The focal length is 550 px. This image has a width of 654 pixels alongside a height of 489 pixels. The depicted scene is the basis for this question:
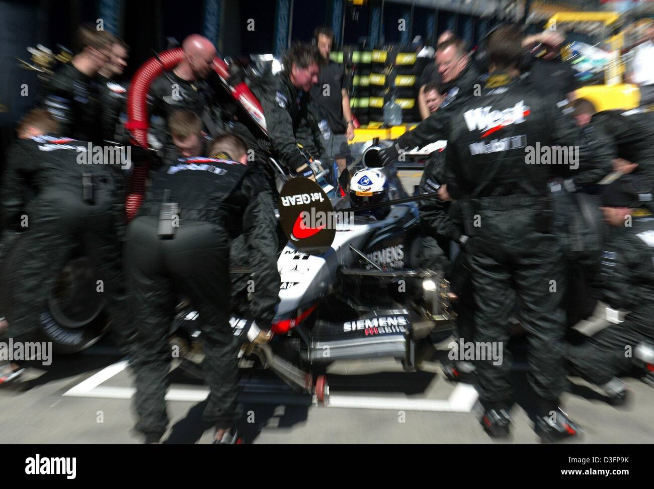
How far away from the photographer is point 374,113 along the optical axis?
1212 cm

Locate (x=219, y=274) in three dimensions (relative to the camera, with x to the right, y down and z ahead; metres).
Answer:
(-0.57, 0.16, 2.87)

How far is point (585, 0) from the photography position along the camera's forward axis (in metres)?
15.8

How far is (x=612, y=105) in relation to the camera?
10.0m

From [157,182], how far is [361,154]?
6.94ft

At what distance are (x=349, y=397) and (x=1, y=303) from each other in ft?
8.19

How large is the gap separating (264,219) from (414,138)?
153 centimetres

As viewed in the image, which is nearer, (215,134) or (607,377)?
(607,377)

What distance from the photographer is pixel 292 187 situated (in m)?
3.51

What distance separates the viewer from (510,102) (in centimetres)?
300

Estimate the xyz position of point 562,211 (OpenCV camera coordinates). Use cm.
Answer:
(153, -21, 353)

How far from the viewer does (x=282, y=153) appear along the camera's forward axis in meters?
4.00

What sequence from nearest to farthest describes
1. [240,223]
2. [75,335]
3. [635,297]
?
1. [240,223]
2. [635,297]
3. [75,335]

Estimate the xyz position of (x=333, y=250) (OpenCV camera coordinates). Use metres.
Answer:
(0.05, 0.04, 3.86)

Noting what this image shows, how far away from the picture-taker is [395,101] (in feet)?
39.3

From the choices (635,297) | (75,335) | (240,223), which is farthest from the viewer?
(75,335)

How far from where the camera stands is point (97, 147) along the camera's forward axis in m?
3.93

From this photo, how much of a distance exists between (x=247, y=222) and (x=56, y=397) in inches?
76.8

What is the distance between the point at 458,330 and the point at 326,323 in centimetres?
93

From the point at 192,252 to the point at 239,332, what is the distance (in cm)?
60

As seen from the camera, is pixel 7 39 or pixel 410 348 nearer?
pixel 410 348

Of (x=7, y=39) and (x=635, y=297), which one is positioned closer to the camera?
(x=635, y=297)

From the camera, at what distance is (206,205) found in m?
2.82
